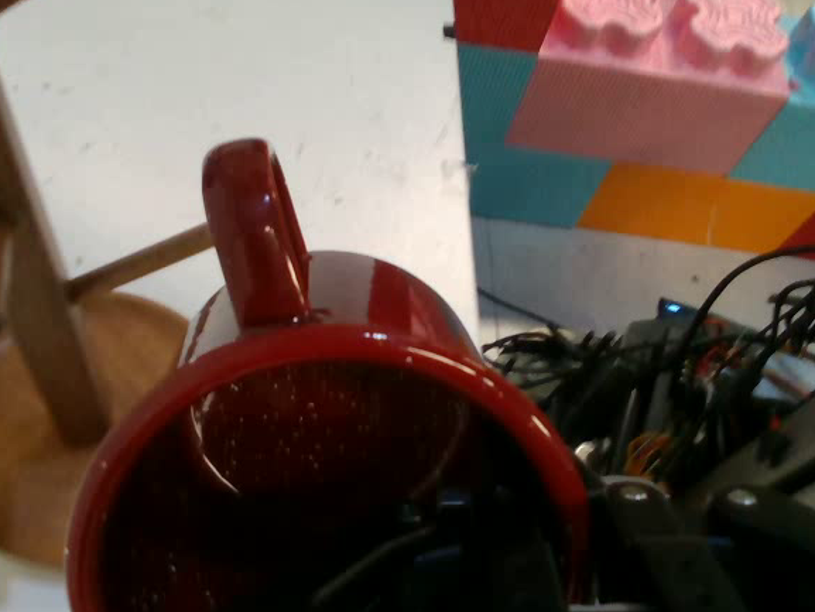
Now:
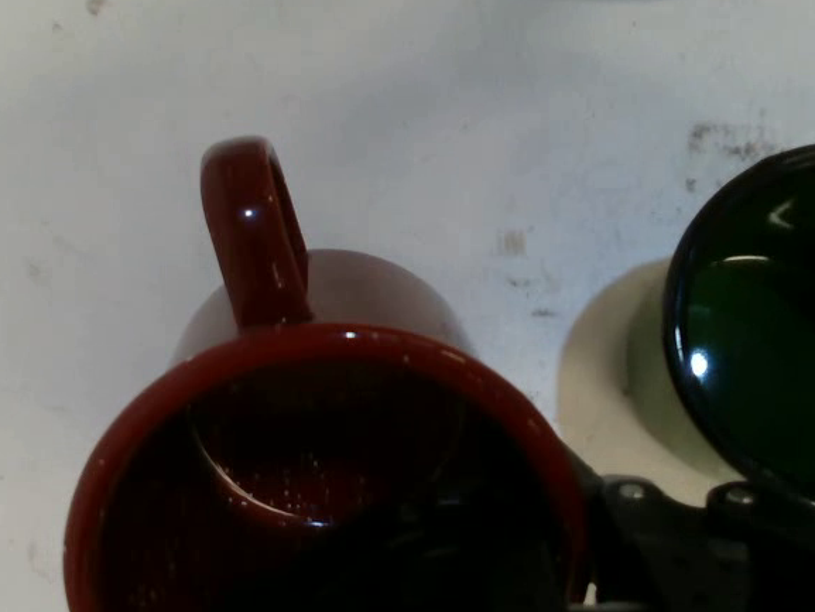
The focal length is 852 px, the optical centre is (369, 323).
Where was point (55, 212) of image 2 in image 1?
out of view
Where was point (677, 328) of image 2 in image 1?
out of view
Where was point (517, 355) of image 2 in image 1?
out of view
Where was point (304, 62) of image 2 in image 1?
out of view
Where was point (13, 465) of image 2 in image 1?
out of view
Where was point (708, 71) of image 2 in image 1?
out of view
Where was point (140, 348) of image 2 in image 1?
out of view
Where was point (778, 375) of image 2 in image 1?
out of view
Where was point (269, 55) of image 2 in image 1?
out of view
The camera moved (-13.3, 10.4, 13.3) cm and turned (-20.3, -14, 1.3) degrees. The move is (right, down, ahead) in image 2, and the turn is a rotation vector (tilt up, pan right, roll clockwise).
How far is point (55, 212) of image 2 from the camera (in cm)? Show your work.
In image 1: out of view, so can't triangulate
Depth by eye ≈ 30.5 cm
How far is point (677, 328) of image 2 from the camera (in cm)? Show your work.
In image 1: out of view, so can't triangulate
Depth by eye ≈ 20.4 cm
